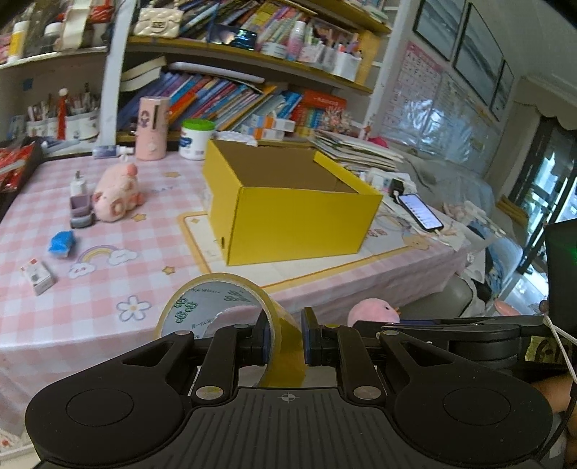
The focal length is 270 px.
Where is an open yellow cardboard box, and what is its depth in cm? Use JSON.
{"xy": [292, 206], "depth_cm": 35.1}
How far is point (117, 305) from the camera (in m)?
0.26
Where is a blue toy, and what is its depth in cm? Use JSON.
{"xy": [63, 244], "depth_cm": 27.1}
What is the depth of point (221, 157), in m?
0.38
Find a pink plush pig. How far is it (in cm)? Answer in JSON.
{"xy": [117, 193], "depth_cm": 36.1}
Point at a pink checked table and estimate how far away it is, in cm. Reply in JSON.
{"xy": [108, 289], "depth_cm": 27.4}
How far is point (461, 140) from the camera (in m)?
2.12
